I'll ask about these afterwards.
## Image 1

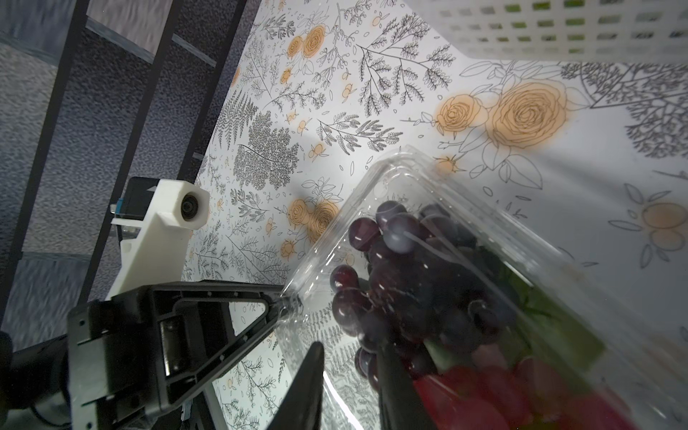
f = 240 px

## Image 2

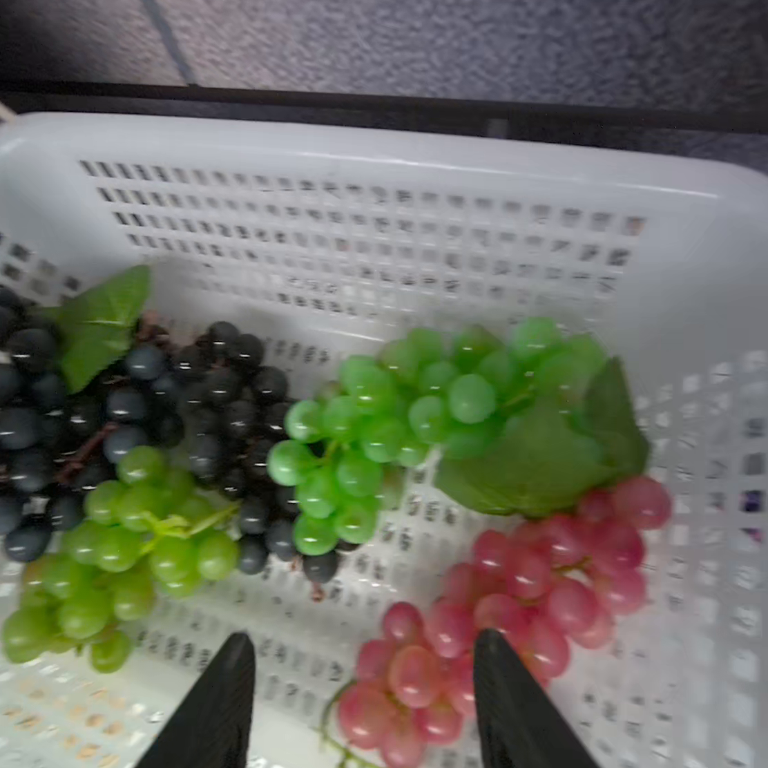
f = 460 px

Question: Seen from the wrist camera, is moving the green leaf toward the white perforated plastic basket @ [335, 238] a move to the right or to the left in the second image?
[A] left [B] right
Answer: [A] left

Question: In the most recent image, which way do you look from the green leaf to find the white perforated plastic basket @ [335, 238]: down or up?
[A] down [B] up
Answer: [B] up

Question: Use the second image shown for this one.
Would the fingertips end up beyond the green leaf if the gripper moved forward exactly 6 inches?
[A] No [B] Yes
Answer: [B] Yes

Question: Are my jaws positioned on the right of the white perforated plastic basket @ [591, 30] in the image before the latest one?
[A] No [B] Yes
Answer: [A] No

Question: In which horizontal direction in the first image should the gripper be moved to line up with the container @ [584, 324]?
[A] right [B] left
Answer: [A] right

